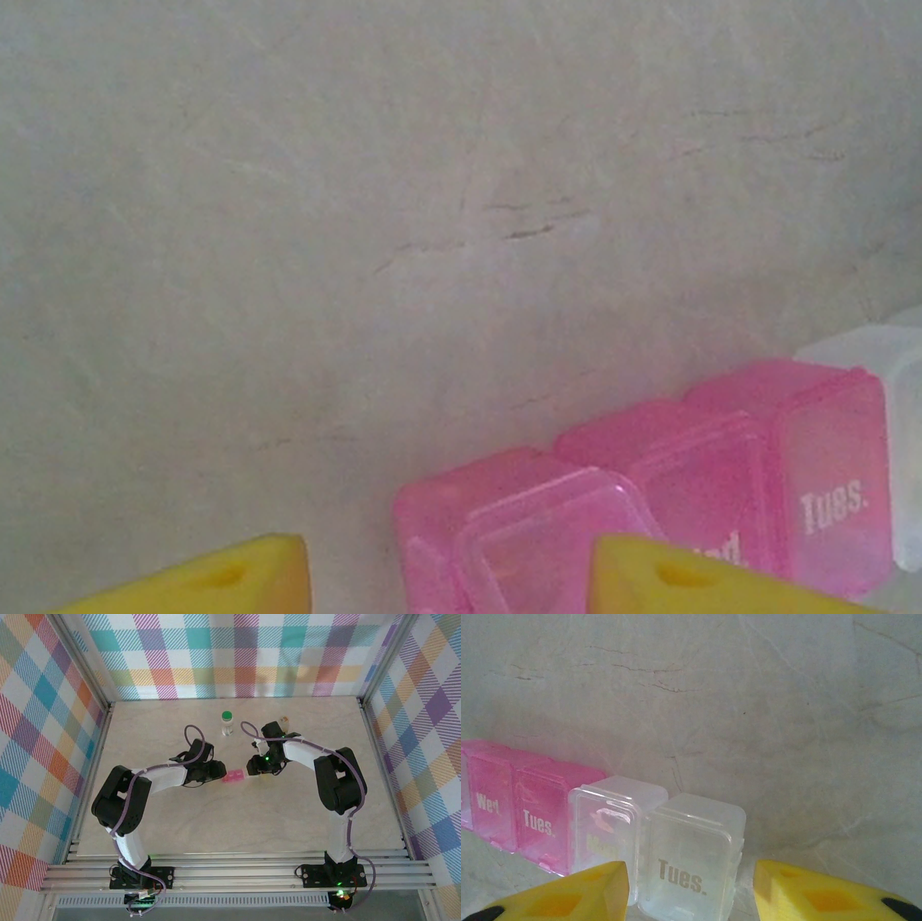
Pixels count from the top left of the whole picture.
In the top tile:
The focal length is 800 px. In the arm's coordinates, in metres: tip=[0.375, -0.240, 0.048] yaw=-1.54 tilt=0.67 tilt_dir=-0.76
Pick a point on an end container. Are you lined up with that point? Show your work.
End container: at (516, 598)
Spot straight below the gripper: (357, 516)
Error right in the picture ≈ 0.013 m
Error up in the picture ≈ -0.006 m
Picture right, in the arm's axes = (cos(yaw), sin(yaw)) = (cos(-1.54), sin(-1.54)) = (0.031, -1.000)
Picture up, in the arm's axes = (-sin(yaw), cos(yaw)) = (1.000, 0.031)
Move = error right * picture right + error up * picture up = 0.013 * (0.031, -1.000) + (-0.006) * (1.000, 0.031) = (-0.006, -0.013) m
Target = tip + move = (0.375, -0.240) + (-0.006, -0.013) = (0.369, -0.253) m
Distance to move = sqrt((-0.006)^2 + (-0.013)^2) = 0.014 m
Lined up (within 0.02 m)? 0.014 < 0.02, so yes
